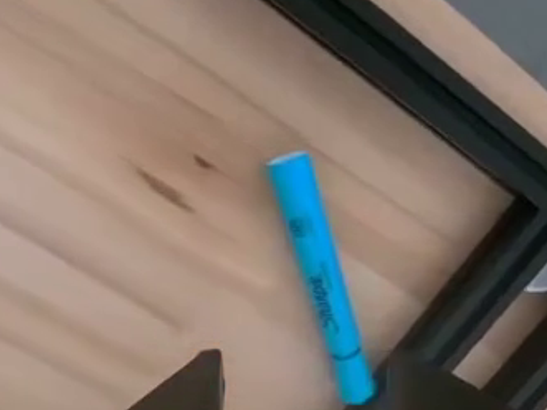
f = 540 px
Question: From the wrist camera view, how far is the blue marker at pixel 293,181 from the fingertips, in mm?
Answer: 119

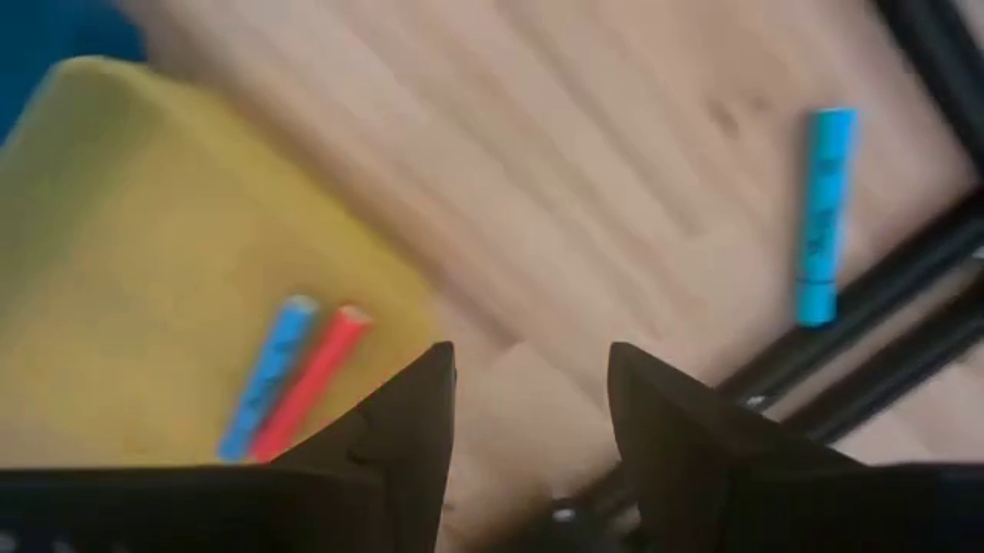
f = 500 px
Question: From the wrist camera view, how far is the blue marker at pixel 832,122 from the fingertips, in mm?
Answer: 237

